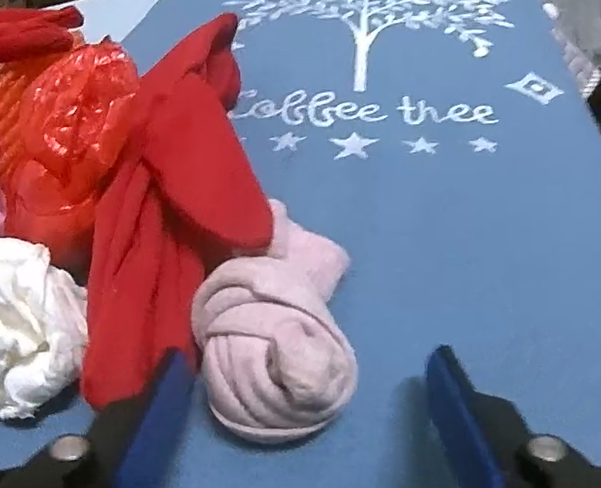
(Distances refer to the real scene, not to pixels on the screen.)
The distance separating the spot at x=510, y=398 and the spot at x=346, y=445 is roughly 0.05 metres.
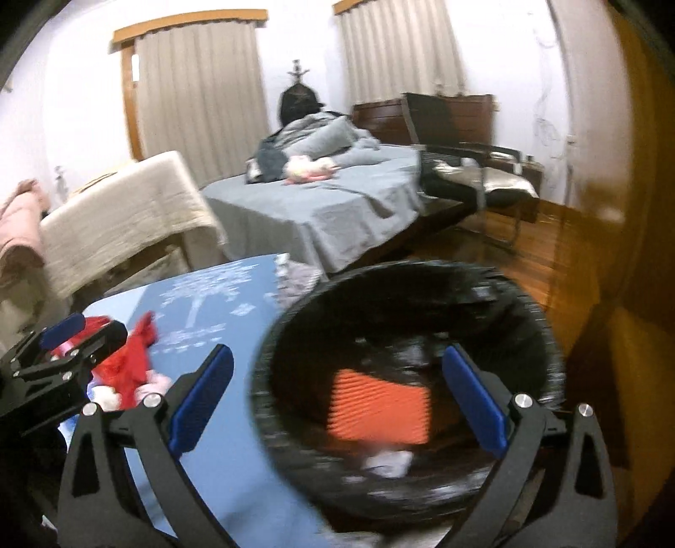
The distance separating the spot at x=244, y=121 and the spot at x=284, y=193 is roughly 2.00 metres.
